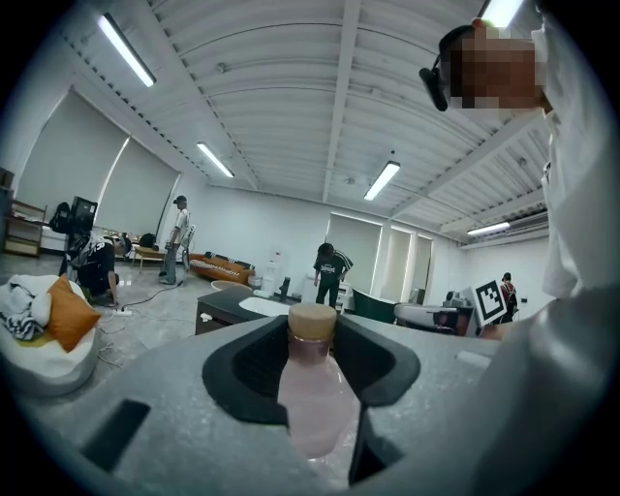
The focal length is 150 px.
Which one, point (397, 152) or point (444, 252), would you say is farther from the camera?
point (444, 252)

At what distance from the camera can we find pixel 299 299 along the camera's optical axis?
10.709ft

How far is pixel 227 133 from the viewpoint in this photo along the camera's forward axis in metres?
2.014

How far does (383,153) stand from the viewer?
189.2 centimetres

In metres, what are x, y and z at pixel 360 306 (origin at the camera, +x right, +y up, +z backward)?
(1.171, -1.447, -3.150)

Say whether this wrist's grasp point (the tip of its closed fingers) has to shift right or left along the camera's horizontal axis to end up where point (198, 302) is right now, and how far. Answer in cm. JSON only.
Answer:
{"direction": "left", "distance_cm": 60.2}

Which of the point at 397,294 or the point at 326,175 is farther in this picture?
the point at 397,294

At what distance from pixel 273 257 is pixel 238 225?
4.883 feet

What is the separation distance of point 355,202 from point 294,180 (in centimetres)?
167.3

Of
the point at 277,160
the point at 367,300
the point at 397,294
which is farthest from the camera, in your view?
the point at 397,294

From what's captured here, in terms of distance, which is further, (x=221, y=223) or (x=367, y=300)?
(x=221, y=223)

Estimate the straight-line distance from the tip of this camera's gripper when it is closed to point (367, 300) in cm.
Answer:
332.8

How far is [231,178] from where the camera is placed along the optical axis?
3.932m

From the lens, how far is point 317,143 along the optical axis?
2058 millimetres

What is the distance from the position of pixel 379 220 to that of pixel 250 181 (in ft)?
11.944

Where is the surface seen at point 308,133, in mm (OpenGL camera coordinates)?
(-27, 1657, -1873)

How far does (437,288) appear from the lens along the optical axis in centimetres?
352.2

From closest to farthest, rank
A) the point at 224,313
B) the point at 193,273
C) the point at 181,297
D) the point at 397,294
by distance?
the point at 224,313 < the point at 181,297 < the point at 193,273 < the point at 397,294

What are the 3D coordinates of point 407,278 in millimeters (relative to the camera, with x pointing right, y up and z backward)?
(2817, -994, -3751)

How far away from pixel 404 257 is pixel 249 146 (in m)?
4.759

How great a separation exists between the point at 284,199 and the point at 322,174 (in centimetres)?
148.9

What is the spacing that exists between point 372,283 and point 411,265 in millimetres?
1299

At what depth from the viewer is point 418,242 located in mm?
3880

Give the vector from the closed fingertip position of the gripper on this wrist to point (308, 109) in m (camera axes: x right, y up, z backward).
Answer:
(-0.031, 1.757, -1.356)

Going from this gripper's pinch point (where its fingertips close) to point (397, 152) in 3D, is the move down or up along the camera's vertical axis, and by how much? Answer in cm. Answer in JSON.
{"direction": "up", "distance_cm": 141.8}

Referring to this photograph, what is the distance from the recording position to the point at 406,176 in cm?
221.7

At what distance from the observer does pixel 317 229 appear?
12.736ft
